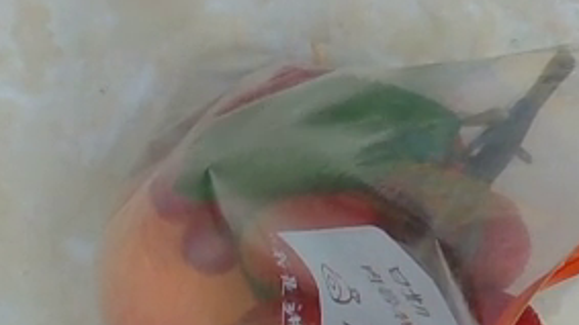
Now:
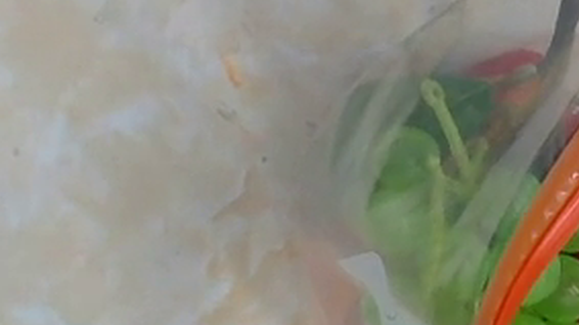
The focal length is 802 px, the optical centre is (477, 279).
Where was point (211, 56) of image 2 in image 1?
[302, 40]
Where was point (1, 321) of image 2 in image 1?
[51, 249]
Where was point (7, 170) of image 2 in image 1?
[89, 107]
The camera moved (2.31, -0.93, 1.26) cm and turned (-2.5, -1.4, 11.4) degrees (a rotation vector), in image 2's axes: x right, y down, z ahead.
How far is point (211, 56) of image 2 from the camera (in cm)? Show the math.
Same point in image 1: (302, 40)
Lens distortion: small
Without the rotation = (302, 40) rotated by (2.5, 1.4, -11.4) degrees = (273, 41)
Disparity in x = 273 - 211 = 62 px
Pixels from centre = 273 - 477 = -204 px
Depth = (focal length × move right - pixels from centre × move ahead) / disparity = (802 × 2.31 - (-204) × 1.26) / 62 = (1852.62 - (-257.04)) / 62 = 2109.66 / 62 = 34.0 cm
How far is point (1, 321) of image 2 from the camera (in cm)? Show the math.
Same point in image 1: (51, 249)
Lens distortion: too large to triangulate
Depth by eye ≈ 31.1 cm
